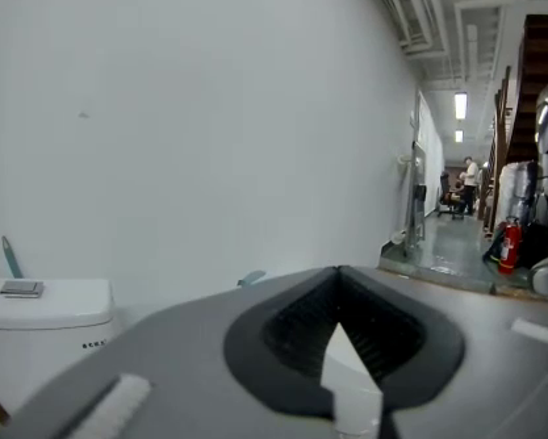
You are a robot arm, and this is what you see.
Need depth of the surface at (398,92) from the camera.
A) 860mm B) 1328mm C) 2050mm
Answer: B
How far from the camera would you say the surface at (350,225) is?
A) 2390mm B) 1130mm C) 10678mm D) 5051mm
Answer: B
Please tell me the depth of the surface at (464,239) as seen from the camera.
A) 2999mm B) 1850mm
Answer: B
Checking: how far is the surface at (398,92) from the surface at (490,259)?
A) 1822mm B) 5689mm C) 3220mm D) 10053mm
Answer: A
